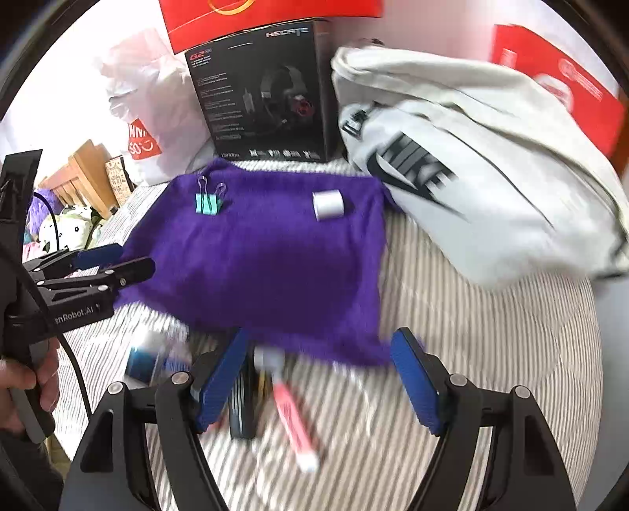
| 3D distance between the spot at pixel <276, 358> and the spot at pixel <171, 109> (centimeters) | 39.8 |
| range the spot at pixel <169, 276> to the spot at pixel <140, 175> (centimeters) | 28.5 |
| depth reading for the spot at pixel <171, 109> (centimeters) | 27.5 |
| farther of the spot at pixel <243, 99> and the spot at pixel <356, 395> | spot at pixel <243, 99> |
| camera-to-spot at pixel <169, 276> distance (centimeters) | 26.3 |
| sensor-to-spot at pixel <287, 252> distance (centimeters) | 26.4 |
| depth reading for the spot at pixel <276, 358> (centimeters) | 18.5 |
